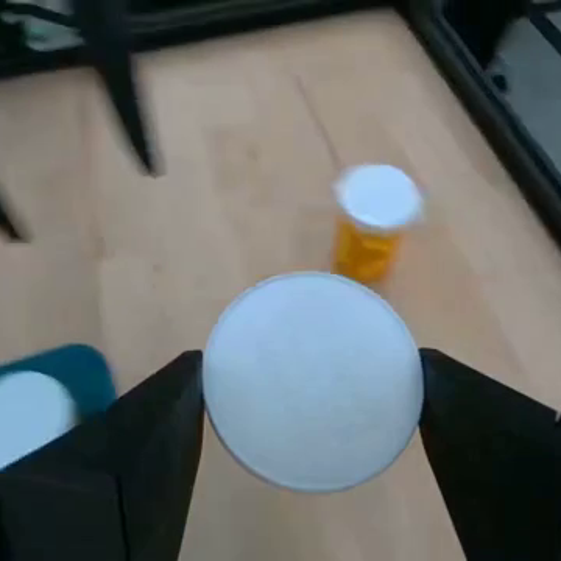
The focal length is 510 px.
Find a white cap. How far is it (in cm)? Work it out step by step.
Location: (312, 365)
Opposite edges: (313, 273), (313, 490)
Size in pixels = 490 - 273 = 217 px
Actual size ~ 4.3 cm
Distance = focal length * actual size / size in pixels = 510 * 4.3 / 217 = 10.1 cm
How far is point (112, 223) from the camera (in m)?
0.353
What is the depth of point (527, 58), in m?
1.720
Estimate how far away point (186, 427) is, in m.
0.087
